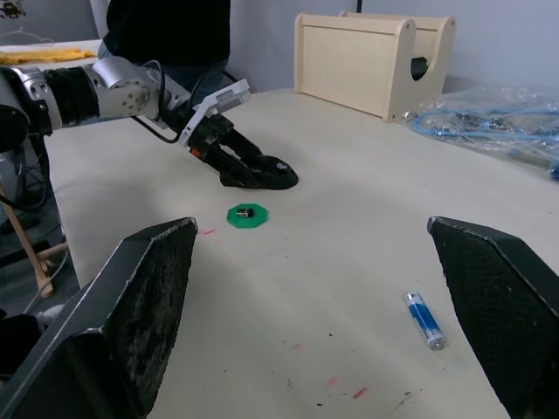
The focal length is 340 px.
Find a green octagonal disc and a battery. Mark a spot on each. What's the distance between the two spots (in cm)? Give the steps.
Green octagonal disc: at (258, 218), depth ≈ 38.1 cm
Battery: at (435, 340), depth ≈ 23.8 cm
Difference across the image ≈ 15.6 cm
Depth difference = 38.1 − 23.8 = 14.3 cm
Straight-line distance = √(difference across the image² + depth difference²) = √(15.6² + 14.3²) = 21.2 cm
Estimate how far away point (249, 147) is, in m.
0.465
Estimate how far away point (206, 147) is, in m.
0.425
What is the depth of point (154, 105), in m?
0.430
